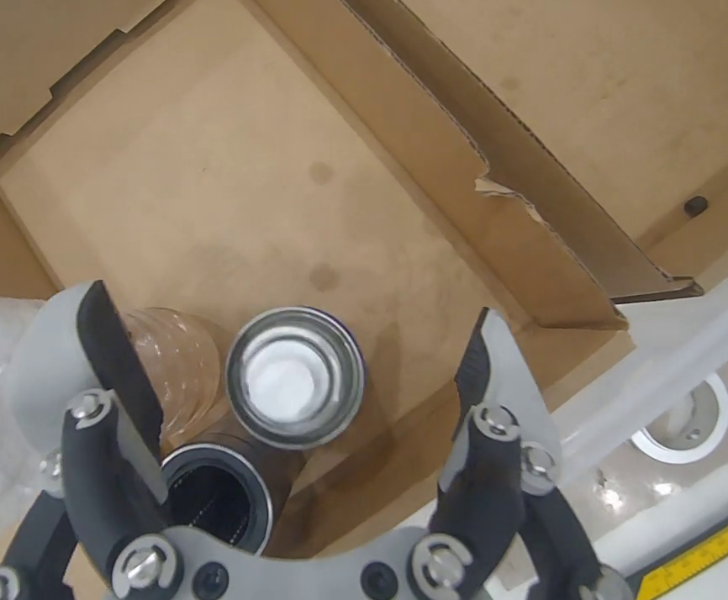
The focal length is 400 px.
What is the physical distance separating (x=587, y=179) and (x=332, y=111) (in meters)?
0.14

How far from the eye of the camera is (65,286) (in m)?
0.22

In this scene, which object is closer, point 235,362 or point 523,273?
point 235,362

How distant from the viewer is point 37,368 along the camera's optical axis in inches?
3.26

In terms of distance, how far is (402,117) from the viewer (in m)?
0.18

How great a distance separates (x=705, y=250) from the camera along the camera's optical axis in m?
0.16

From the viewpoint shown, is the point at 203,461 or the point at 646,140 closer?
the point at 203,461

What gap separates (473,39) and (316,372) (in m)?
0.21

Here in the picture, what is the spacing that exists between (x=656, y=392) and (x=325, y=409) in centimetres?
9.1

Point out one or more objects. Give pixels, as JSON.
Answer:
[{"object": "spray can", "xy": [293, 386]}]

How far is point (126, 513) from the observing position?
0.216ft

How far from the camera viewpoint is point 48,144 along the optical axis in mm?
219

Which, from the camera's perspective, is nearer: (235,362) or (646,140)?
(235,362)

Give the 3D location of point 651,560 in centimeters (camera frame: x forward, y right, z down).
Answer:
(20.8, 14.0, 12.7)

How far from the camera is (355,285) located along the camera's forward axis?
216mm

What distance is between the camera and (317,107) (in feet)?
0.72

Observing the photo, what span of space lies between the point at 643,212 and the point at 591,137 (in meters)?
0.04

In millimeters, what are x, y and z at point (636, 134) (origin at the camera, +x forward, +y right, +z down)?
(221, 138, -84)
